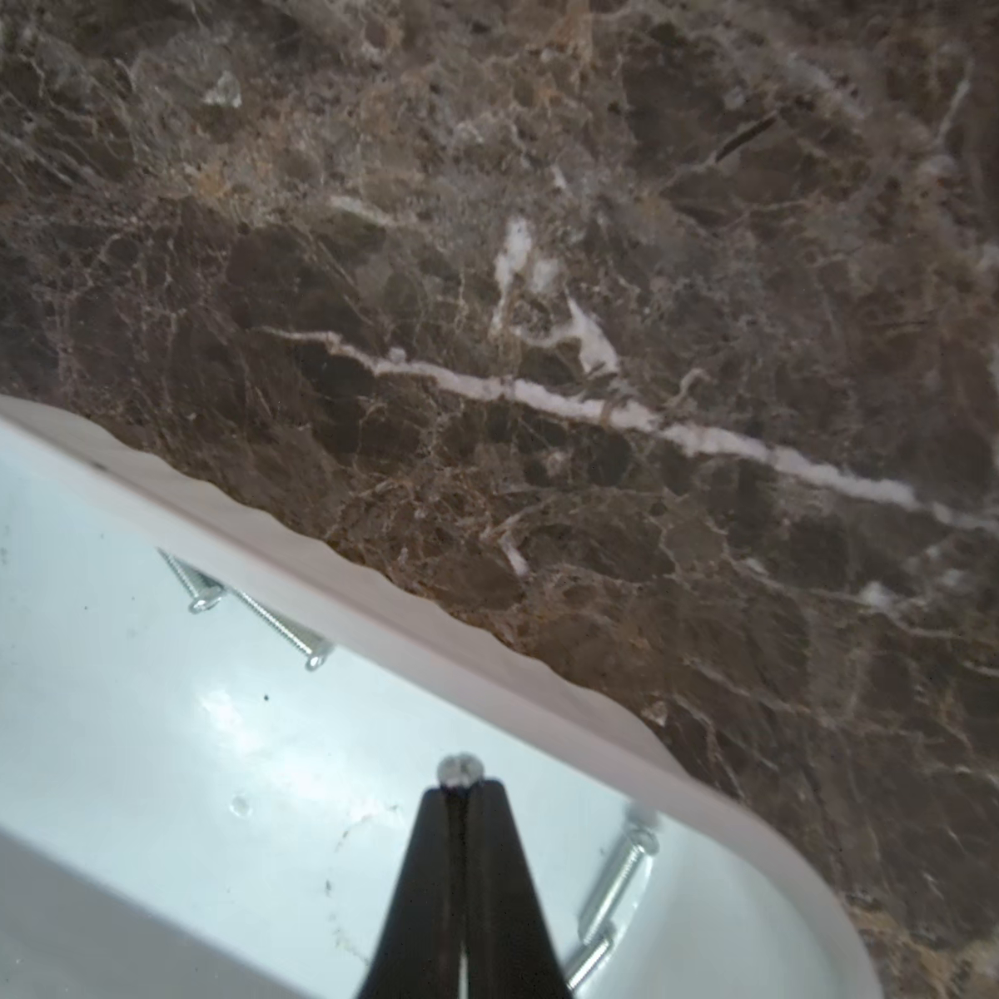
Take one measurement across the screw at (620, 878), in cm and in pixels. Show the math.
Real size ≈ 3.4 cm
Edge pixels: (585, 943), (647, 829)
Size in the image = √((647 − 585)² + (943 − 829)²) = 130 px
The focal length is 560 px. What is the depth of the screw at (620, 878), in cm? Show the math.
Depth = focal length × real size ÷ size in the image = 560 × 3.4 ÷ 130 = 14.6 cm
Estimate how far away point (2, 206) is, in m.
0.150
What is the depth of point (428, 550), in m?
0.151
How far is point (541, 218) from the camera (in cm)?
14.4
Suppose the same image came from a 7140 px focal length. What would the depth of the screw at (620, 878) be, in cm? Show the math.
Depth = focal length × real size ÷ size in the image = 7140 × 3.4 ÷ 130 = 186.7 cm
